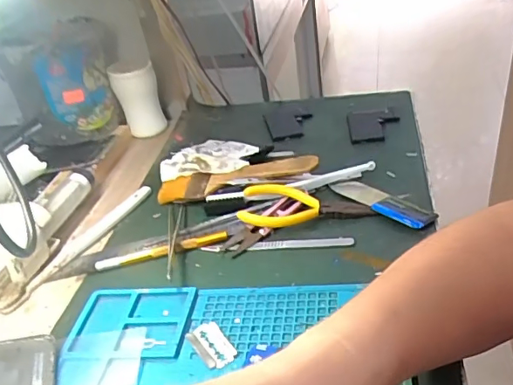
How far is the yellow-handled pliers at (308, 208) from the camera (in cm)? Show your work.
Edge pixels: (247, 198), (362, 207)
True size parallel to the image plane ≈ 10.7 cm
Size in pixels = √((362 − 247)² + (207 − 198)²) = 115 px
Focal length ≈ 490 px
Depth = focal length × true size / size in pixels = 490 × 10.7 / 115 = 45.6 cm
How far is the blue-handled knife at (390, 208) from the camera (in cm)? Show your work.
Edge pixels: (336, 184), (432, 225)
True size parallel to the image plane ≈ 9.7 cm
Size in pixels = √((432 − 336)² + (225 − 184)²) = 104 px
Depth = focal length × true size / size in pixels = 490 × 9.7 / 104 = 45.7 cm
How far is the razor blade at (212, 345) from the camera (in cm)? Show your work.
Edge pixels: (197, 326), (227, 365)
True size parallel to the image plane ≈ 3.5 cm
Size in pixels = √((227 − 197)² + (365 − 326)²) = 49 px
Depth = focal length × true size / size in pixels = 490 × 3.5 / 49 = 35.0 cm
